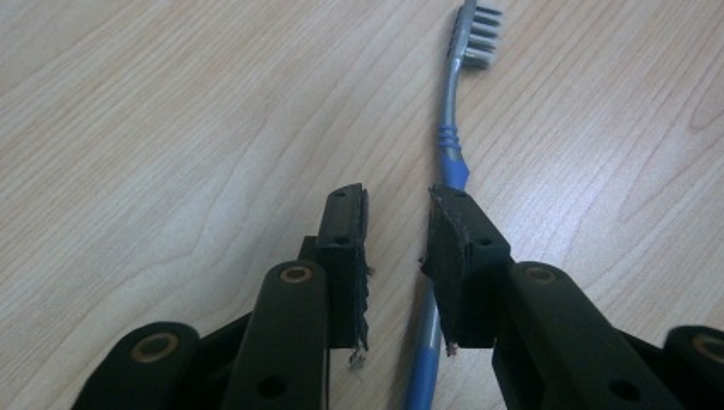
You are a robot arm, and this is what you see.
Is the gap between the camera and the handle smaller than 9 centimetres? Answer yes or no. no
